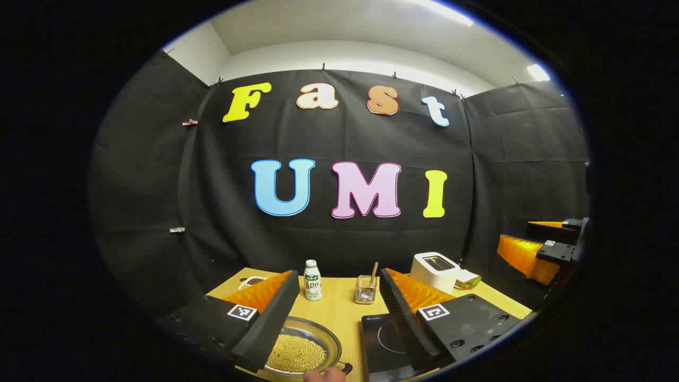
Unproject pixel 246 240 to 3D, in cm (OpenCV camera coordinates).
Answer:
(-49.1, 27.8, 78.3)

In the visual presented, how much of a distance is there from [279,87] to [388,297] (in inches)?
47.01

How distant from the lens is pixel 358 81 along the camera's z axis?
854 mm

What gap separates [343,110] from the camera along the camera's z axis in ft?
2.755

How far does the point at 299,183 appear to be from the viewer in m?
0.816

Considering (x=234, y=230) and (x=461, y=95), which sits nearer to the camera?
(x=234, y=230)

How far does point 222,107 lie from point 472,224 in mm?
1879

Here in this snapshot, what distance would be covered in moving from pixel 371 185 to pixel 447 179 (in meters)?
0.485

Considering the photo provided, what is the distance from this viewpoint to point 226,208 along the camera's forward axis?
77.6 centimetres

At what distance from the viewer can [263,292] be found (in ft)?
0.292

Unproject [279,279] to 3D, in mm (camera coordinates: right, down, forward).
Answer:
(-47, 76, 113)

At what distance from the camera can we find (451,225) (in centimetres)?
84.2

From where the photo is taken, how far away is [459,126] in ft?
2.872

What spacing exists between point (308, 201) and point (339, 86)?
0.808m

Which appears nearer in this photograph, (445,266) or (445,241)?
(445,266)

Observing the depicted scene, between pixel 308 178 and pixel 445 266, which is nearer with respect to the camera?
pixel 445 266

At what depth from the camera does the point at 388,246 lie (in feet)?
2.733

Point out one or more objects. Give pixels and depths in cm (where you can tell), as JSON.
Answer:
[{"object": "small dish", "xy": [252, 281]}, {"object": "pot", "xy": [303, 347]}, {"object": "small white bottle", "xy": [312, 280], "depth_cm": 52.7}, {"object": "sandwich", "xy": [468, 278], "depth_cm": 45.1}, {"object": "wooden tabletop", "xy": [334, 307], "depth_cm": 48.8}, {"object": "white toaster", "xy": [435, 270], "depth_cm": 44.2}]
